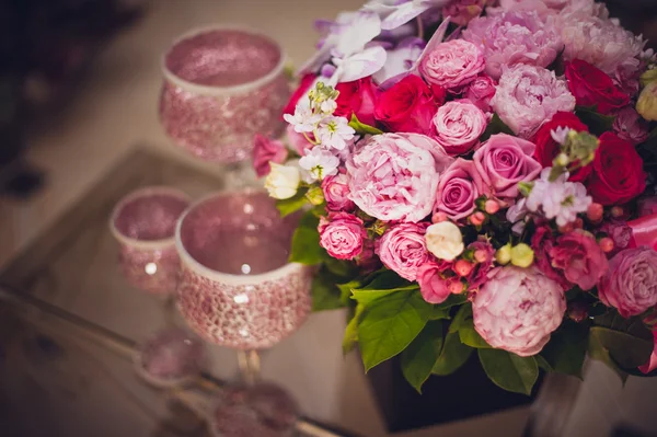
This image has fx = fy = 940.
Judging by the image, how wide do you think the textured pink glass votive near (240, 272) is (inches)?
About 4.5 inches, judging by the image.
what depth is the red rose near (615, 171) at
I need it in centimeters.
Roughly 64.6 centimeters.
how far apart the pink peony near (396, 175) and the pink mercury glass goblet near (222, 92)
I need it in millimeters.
Just about 264 millimeters.
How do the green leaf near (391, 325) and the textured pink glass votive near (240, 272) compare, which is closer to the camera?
Going with the green leaf.
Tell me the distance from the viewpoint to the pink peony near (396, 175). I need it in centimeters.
Maybe 65.8 centimeters.
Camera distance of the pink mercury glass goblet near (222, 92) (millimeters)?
Depth: 862 millimeters.
